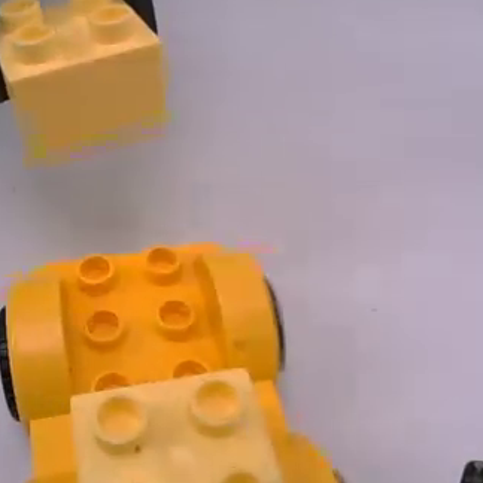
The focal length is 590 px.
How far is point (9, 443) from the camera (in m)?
0.135
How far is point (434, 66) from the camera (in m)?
0.235
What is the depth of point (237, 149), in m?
0.201
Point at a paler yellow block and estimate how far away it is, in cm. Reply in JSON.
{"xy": [81, 61], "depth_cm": 11.3}
